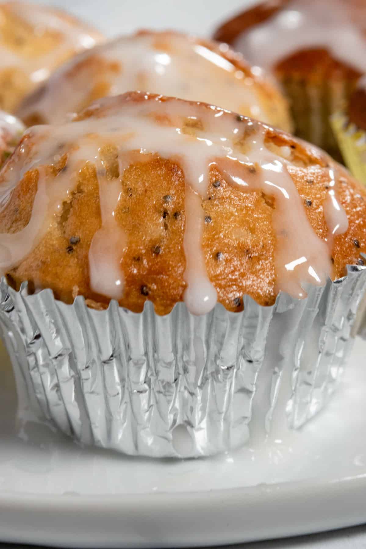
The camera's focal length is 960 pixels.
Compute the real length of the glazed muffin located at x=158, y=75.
63 millimeters

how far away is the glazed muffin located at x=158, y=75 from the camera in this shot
237 millimeters

